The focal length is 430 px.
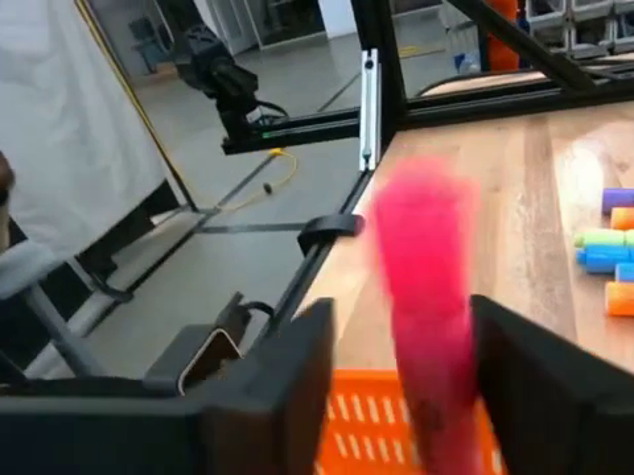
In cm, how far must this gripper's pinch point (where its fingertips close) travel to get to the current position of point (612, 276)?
21.5

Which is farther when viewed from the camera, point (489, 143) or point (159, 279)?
point (159, 279)

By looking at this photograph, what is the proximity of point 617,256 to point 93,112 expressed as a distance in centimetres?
247.8

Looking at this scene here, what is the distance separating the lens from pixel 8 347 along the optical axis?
1.591 meters

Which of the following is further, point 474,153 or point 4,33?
point 4,33

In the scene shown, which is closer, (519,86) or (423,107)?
(519,86)

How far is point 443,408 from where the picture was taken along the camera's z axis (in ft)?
0.296

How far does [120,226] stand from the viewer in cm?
241.2

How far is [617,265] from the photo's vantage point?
0.752 ft

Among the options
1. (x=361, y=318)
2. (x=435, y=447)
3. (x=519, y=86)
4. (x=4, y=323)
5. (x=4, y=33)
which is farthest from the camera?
(x=4, y=33)

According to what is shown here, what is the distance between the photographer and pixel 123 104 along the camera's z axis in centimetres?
243.8

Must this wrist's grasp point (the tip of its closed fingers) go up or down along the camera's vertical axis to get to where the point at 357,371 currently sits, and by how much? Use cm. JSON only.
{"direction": "down", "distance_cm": 3.9}

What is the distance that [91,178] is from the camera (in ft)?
7.271

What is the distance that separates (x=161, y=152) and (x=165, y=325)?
1273 millimetres

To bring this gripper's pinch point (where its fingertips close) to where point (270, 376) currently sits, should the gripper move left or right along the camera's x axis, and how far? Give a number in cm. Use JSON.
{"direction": "left", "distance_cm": 2.8}

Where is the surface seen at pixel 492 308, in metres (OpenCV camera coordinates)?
(0.039, 0.016, 0.091)

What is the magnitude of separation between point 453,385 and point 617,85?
499 mm

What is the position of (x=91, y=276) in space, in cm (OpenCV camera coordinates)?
(-106.6, 18.6, 212.7)

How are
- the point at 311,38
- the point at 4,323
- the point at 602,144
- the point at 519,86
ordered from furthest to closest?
the point at 311,38 → the point at 4,323 → the point at 519,86 → the point at 602,144

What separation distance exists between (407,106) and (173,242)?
2122 millimetres

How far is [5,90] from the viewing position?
6.157ft

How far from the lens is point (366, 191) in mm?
441

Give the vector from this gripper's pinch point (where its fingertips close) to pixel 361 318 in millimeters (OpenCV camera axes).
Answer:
(10, 36, 181)

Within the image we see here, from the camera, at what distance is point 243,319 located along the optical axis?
0.287m

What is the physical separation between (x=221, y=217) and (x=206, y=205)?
0.230 meters

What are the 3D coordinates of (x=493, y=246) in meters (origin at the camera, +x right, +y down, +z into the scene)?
(0.132, 0.006, 0.308)

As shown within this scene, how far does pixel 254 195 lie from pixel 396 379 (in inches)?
102.87
